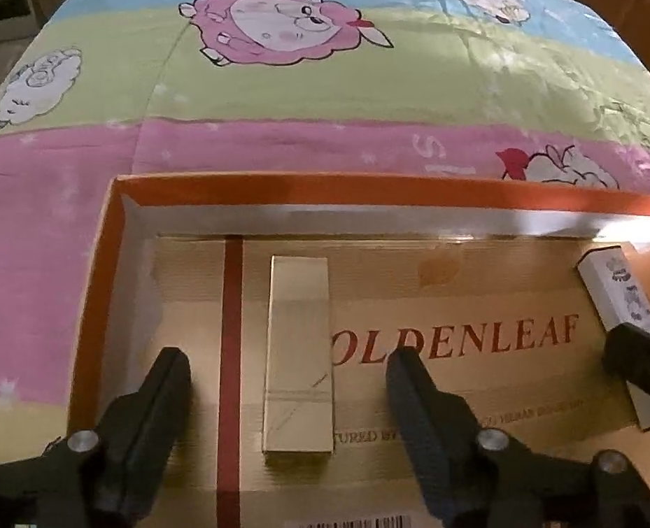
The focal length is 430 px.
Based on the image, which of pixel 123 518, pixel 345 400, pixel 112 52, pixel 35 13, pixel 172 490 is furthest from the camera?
pixel 35 13

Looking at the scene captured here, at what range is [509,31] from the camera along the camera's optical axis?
0.273 m

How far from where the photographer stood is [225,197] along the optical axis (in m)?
0.132

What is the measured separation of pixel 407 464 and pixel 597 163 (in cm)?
19.4

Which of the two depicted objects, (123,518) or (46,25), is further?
(46,25)

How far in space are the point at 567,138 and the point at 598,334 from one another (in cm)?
12.2

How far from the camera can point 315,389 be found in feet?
0.351

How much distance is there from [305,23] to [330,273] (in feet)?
0.583

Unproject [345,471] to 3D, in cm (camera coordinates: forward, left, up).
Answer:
(11.3, -0.7, -5.9)

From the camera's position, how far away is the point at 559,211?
151 millimetres

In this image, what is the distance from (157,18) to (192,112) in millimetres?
111

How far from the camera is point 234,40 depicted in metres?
0.221

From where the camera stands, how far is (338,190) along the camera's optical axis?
0.441ft

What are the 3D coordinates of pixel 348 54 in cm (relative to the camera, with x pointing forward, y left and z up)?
(22.2, -1.5, 11.8)

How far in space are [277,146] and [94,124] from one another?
0.297 feet

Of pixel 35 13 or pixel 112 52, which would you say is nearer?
pixel 112 52

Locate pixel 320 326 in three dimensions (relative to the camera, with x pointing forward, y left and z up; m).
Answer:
(0.117, 0.001, -0.017)

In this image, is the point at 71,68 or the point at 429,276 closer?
the point at 429,276

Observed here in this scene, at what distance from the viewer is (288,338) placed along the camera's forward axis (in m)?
0.114

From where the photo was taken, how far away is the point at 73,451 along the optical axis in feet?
0.223

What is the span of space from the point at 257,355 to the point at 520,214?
108mm

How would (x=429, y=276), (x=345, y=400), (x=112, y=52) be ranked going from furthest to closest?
(x=112, y=52) → (x=429, y=276) → (x=345, y=400)

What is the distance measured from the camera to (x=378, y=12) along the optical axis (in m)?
0.255
